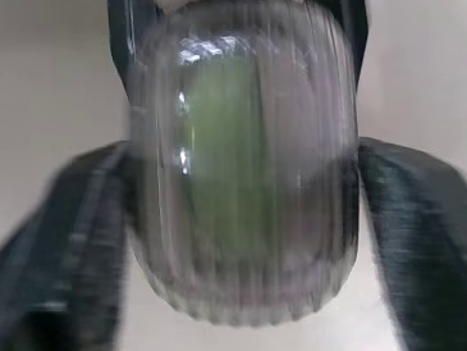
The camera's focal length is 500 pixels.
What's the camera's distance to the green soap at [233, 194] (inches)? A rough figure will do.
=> Approximately 4 in.
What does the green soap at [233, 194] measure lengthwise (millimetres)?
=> I'd put the green soap at [233, 194] at 38 mm.
